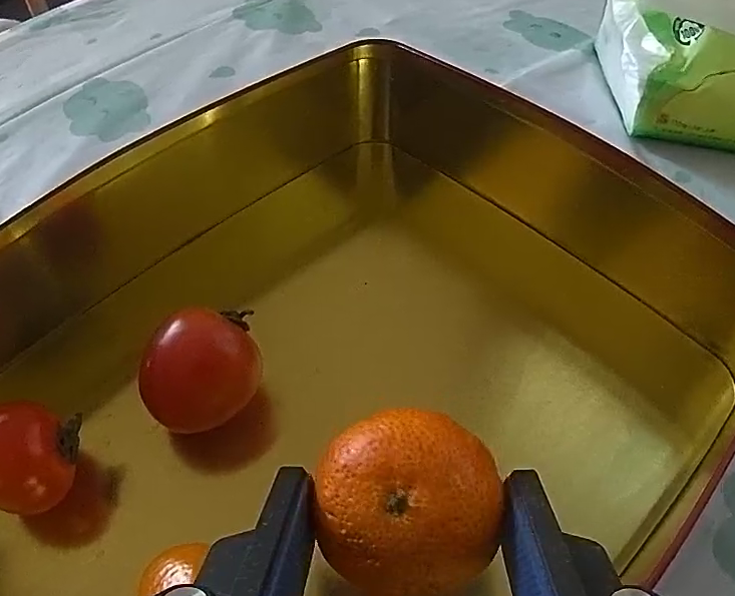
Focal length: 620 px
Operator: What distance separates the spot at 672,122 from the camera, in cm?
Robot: 25 cm, roughly.
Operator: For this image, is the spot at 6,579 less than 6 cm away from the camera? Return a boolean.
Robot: false
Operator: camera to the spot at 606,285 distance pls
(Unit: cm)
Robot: Looks like 20 cm.
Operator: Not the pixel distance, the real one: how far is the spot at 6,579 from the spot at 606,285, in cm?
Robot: It comes to 21 cm.
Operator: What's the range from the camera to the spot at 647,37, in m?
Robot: Its depth is about 0.24 m.
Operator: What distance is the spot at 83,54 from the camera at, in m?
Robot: That's 0.33 m.
